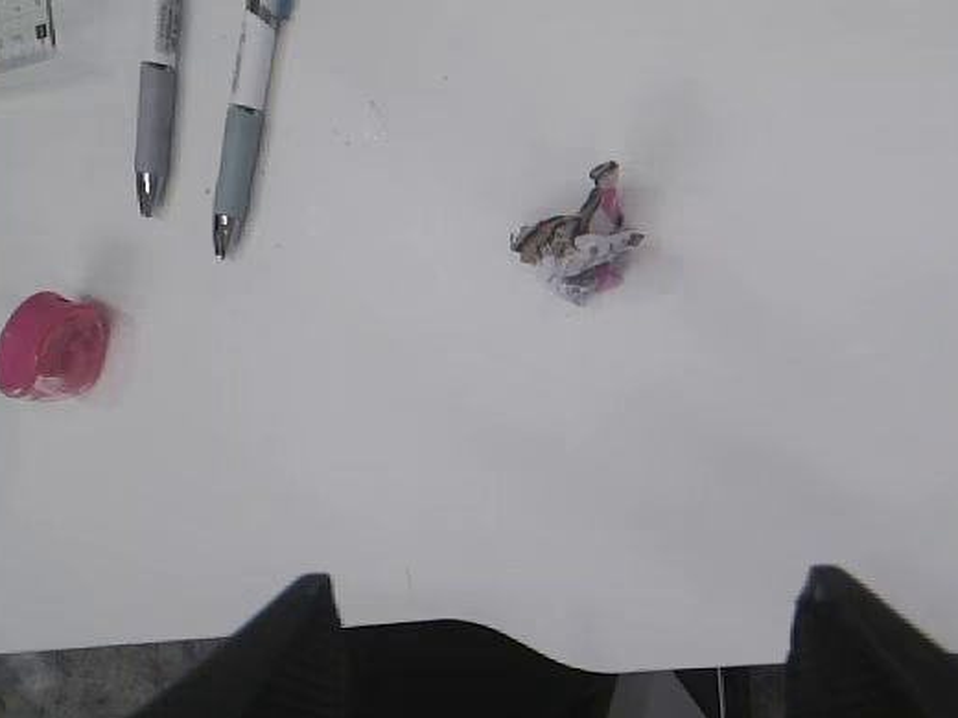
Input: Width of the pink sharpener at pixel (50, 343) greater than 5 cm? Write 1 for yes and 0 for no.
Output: 0
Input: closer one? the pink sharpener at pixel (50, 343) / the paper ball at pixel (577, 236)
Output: Going with the paper ball.
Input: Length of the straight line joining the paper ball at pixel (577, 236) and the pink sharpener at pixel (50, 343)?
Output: Just about 20.3 cm.
